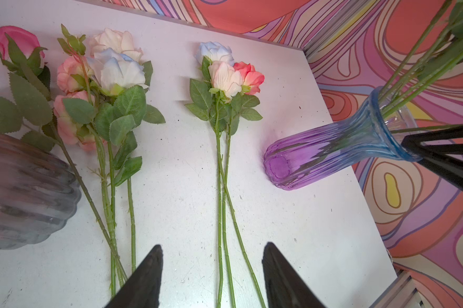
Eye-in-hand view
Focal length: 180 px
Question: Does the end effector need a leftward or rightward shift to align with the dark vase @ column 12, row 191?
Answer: left

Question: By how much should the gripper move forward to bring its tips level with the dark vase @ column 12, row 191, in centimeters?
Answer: 4.7

